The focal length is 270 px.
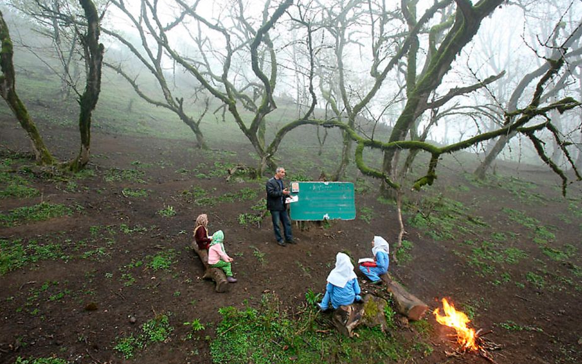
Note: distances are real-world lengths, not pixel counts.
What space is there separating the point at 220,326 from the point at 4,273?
143 inches

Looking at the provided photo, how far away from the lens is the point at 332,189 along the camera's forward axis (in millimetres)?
6779

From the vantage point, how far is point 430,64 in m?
9.41

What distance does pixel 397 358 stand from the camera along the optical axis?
4187 mm

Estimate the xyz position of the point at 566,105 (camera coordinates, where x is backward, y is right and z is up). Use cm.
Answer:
(-506, 502, 139)

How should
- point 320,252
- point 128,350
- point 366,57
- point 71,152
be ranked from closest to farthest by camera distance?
1. point 128,350
2. point 320,252
3. point 71,152
4. point 366,57

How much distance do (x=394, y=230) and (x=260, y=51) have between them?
12115mm

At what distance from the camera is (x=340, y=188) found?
6.81 meters

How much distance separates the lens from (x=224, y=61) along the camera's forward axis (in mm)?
16522

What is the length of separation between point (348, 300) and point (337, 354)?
31.3 inches

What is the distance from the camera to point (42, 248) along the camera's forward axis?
504cm

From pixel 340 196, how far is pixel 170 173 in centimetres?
721

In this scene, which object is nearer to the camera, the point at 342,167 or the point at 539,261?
the point at 539,261

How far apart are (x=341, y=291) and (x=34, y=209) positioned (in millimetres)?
6941

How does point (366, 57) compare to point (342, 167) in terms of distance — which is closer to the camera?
point (342, 167)

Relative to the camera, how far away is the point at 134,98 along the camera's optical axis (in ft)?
78.8

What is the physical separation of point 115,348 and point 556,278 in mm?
10164

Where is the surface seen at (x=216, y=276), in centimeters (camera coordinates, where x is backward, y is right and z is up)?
(-488, -133, -167)

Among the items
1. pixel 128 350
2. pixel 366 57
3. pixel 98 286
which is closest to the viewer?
pixel 128 350

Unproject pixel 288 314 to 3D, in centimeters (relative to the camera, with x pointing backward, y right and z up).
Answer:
(-462, -5, -221)

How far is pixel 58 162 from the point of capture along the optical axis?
8.55m

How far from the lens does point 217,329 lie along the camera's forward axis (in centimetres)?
398

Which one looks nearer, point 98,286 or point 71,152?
point 98,286
